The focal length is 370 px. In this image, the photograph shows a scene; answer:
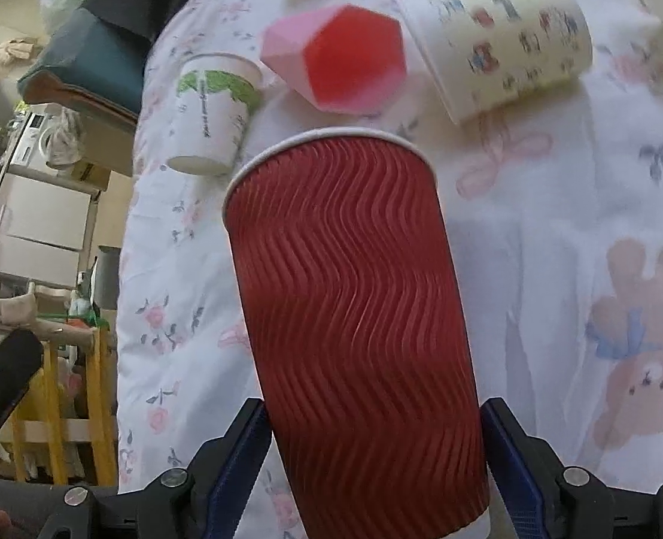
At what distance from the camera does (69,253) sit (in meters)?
2.069

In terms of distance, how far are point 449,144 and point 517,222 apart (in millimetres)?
54

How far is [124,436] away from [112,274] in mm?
1363

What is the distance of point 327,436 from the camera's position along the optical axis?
0.088 m

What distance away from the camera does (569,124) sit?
0.424 feet

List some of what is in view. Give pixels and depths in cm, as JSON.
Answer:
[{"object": "red ribbed paper cup", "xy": [353, 341], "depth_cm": 9.1}]

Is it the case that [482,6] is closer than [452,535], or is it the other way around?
[452,535]

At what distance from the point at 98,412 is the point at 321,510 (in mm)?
1484

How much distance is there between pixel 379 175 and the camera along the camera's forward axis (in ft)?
0.343

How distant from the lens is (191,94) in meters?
0.230

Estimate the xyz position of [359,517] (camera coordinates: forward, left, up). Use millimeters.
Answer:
(81, -6, -64)

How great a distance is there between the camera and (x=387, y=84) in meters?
0.197

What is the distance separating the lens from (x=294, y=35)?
0.176 meters

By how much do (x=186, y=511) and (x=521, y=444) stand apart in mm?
83

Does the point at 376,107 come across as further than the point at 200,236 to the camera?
No

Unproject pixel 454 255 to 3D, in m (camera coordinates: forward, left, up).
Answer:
(0.152, -0.052, 0.007)

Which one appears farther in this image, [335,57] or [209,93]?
[209,93]

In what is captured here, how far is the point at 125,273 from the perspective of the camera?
30.3 centimetres
